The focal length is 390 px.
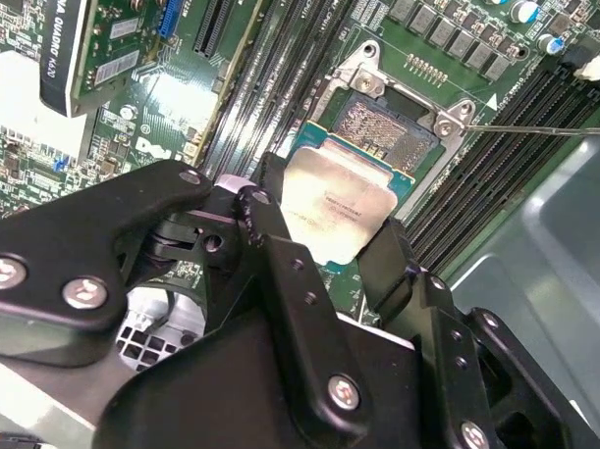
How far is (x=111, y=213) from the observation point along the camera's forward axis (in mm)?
79

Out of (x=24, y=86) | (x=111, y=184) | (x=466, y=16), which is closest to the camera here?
(x=111, y=184)

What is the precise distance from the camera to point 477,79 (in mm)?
184

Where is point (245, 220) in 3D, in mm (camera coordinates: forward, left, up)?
(103, 14, 1)

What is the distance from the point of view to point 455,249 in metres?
0.24

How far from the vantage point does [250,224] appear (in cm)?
9.9

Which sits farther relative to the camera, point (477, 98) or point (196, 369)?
point (477, 98)

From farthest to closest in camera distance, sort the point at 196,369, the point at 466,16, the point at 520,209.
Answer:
the point at 520,209
the point at 466,16
the point at 196,369

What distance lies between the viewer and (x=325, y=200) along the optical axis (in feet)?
0.47

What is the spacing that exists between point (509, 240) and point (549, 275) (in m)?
0.04

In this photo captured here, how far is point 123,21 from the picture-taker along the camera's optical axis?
13.2 cm

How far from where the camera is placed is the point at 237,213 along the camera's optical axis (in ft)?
0.36

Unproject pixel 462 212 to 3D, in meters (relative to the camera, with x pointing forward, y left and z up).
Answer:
(0.221, -0.093, 0.007)

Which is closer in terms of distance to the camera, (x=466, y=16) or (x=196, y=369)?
(x=196, y=369)

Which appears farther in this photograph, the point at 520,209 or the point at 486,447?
the point at 520,209

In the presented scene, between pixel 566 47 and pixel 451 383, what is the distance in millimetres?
171

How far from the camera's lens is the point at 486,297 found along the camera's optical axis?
216 mm

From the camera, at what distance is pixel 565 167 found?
0.669 ft

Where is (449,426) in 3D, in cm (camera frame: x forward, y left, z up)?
(6.6, -2.6, -3.5)

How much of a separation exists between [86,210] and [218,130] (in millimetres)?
134

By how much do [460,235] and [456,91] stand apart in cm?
8.6

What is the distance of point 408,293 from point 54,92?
0.431 ft
